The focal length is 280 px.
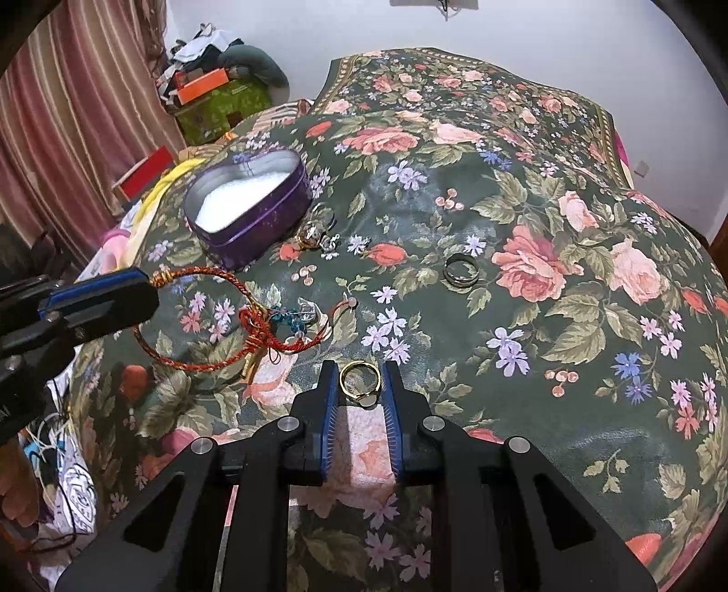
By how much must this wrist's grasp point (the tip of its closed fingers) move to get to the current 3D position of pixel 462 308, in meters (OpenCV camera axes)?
(0.055, -0.033, 0.011)

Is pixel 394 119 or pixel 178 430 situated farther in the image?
pixel 394 119

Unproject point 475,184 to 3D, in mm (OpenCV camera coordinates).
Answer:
(83, -81, 170)

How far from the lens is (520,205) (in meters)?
0.158

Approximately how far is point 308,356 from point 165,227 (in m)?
0.209

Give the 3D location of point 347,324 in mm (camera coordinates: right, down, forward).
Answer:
(-4, 11, 141)

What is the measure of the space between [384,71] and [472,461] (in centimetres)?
70.8

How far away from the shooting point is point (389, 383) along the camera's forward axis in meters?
0.104

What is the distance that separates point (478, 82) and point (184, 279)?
71.6 cm

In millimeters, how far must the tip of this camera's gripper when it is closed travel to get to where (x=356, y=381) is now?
5

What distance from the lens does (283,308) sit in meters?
0.152

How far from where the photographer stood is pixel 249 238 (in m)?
0.167

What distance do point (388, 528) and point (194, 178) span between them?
0.361 metres

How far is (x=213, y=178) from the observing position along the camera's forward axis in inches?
8.05

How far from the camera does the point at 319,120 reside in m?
0.264

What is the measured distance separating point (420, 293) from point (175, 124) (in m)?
1.878

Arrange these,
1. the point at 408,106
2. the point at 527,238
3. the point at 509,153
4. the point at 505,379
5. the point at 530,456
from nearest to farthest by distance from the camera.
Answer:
the point at 530,456, the point at 505,379, the point at 527,238, the point at 509,153, the point at 408,106

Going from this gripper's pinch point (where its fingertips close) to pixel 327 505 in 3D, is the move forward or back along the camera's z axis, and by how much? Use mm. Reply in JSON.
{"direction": "back", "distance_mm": 39}

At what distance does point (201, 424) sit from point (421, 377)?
110mm

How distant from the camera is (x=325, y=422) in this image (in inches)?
3.18

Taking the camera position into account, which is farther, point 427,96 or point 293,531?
point 427,96

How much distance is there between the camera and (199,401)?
12.3 cm

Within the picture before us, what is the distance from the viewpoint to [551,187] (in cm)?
15.4

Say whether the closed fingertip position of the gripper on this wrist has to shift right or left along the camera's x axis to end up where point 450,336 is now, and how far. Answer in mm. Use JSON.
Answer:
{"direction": "right", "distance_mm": 46}

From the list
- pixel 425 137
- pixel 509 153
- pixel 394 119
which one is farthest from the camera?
pixel 394 119

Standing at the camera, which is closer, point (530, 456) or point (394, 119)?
point (530, 456)

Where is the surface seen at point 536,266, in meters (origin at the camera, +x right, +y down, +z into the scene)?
(0.107, -0.020, 0.141)
